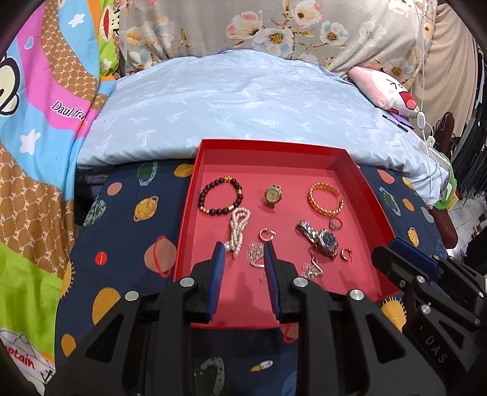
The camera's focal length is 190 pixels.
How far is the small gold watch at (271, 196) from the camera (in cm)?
24.4
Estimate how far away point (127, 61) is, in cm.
62.8
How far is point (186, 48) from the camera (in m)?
0.70
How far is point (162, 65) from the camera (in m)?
0.63
